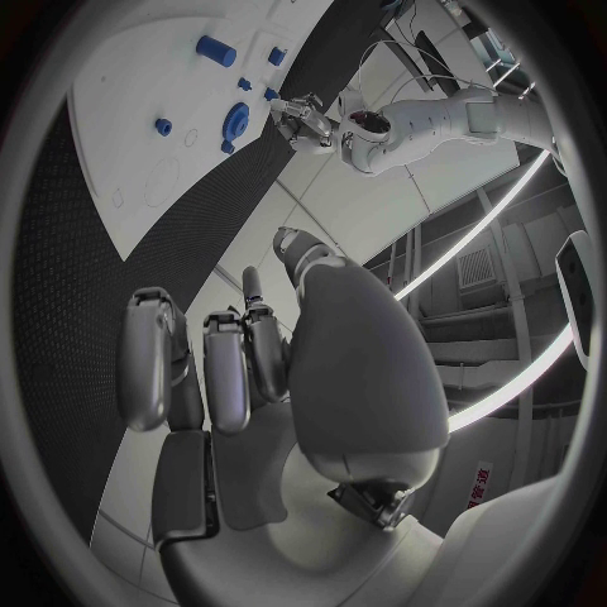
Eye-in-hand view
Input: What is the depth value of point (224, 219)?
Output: 0.564 m
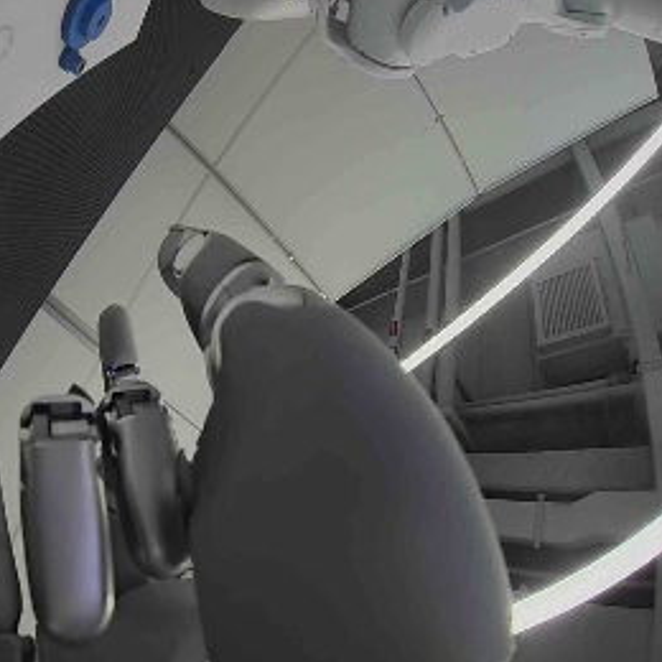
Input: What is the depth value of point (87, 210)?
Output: 0.648 m
